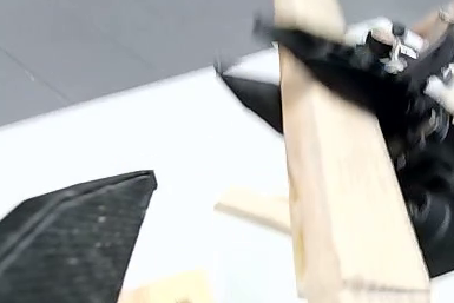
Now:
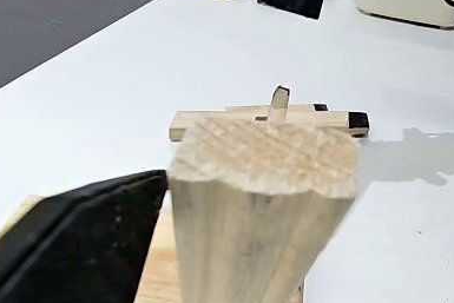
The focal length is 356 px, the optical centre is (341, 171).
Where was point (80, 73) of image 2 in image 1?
[169, 124]
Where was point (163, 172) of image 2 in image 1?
on the gripper
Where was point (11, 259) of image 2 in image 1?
on the gripper
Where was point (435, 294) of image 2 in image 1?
out of view
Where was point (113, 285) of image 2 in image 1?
on the gripper
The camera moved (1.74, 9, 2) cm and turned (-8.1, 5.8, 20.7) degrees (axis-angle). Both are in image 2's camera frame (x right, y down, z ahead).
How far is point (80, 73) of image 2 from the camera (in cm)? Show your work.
Match in image 1: (169, 124)
Lens distortion: small
With the camera's turn undone = (169, 124) rotated by (8.1, -5.8, -20.7) degrees = (104, 145)
Parallax in y = 145 - 73 = 72 px
Pixels from centre = 145 - 171 = -26 px
Depth = (focal length · move down - pixels from centre · move ahead) / parallax = (356 · 9 - (-26) · 2) / 72 = (3204 - (-52)) / 72 = 3256 / 72 = 45.2 cm
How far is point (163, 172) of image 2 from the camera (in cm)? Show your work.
Match in image 1: it moves with the camera, so can't triangulate
Estimated depth ≈ 9.1 cm
